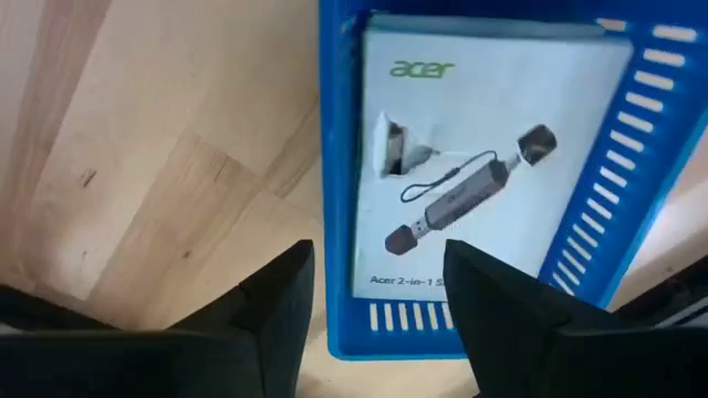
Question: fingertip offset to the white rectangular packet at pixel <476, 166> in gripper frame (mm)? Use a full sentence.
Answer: Along the gripper's own axes, the white rectangular packet at pixel <476, 166> is offset from the fingertips by 35 millimeters to the right, 20 millimeters up and 33 millimeters forward.

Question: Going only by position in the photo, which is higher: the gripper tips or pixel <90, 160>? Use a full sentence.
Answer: In the photo, pixel <90, 160> appears higher than the gripper tips.

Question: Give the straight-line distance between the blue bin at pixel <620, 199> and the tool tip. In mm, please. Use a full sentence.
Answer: The gap from the gripper tips to the blue bin at pixel <620, 199> is around 89 millimeters.

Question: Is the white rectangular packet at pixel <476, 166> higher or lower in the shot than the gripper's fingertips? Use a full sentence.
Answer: In the shot, the white rectangular packet at pixel <476, 166> appears higher than the gripper's fingertips.

